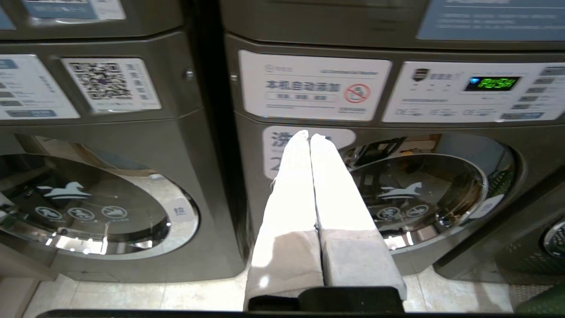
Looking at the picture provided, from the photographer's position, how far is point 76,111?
0.411 m

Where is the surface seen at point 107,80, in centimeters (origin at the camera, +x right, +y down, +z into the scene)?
(-23.3, -10.5, 38.1)

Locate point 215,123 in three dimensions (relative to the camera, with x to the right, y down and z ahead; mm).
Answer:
(-118, -65, 504)

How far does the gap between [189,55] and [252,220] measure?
45.8cm

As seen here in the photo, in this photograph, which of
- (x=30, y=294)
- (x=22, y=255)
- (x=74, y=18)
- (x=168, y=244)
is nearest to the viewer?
(x=74, y=18)

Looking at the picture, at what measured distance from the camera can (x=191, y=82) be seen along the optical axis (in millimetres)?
415

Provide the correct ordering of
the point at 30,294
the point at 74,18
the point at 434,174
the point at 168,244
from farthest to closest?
the point at 30,294, the point at 168,244, the point at 434,174, the point at 74,18

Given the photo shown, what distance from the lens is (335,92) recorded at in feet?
1.284

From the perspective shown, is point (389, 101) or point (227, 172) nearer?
point (389, 101)

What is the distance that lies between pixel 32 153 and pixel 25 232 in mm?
343

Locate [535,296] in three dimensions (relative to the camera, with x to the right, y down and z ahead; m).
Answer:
(0.862, 0.467, 0.986)

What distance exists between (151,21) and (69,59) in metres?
0.121

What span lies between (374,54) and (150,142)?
368mm

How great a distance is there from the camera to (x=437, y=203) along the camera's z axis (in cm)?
67.1

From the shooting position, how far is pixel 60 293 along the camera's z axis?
3.340ft

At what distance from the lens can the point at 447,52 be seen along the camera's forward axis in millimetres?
346

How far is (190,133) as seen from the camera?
481 mm

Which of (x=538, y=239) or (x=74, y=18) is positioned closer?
(x=74, y=18)

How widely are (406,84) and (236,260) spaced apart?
794mm

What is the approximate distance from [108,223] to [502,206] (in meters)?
0.954

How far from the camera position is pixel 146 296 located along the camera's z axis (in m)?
1.023

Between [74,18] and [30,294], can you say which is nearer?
[74,18]

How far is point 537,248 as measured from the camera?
82.9 centimetres
